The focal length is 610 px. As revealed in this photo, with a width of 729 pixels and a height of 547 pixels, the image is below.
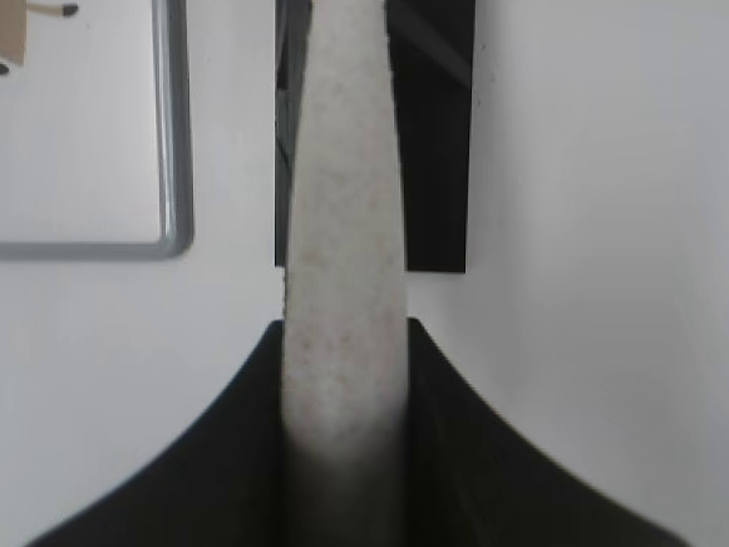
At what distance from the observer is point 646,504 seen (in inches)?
10.57

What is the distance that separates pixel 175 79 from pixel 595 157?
17.4 cm

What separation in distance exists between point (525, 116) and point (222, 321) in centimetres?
15.3

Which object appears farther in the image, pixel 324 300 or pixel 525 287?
pixel 525 287

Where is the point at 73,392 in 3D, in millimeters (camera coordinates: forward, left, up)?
(279, 131, -53)

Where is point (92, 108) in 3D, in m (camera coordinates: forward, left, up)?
(0.253, 0.113, 0.069)

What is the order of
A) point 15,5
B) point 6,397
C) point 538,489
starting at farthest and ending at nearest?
point 6,397
point 15,5
point 538,489

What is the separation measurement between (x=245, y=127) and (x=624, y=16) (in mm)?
156

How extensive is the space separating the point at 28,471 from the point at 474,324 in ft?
0.701

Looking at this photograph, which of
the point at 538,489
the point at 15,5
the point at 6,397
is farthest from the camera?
the point at 6,397

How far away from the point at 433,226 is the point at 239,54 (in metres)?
0.107

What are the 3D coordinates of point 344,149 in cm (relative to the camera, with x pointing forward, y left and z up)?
(8.5, 0.3, 1.7)

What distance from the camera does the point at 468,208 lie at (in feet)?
0.831

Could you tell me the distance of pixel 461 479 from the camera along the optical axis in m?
0.070

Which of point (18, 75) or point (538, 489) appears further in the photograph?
point (18, 75)

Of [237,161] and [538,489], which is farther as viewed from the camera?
[237,161]

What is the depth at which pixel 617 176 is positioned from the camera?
0.247m

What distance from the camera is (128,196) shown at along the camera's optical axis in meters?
0.257

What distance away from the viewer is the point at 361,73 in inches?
3.43

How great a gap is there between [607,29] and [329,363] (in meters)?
0.214

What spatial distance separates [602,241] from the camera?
0.251 m

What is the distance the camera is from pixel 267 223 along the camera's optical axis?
0.261 m

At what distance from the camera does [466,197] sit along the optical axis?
9.83 inches
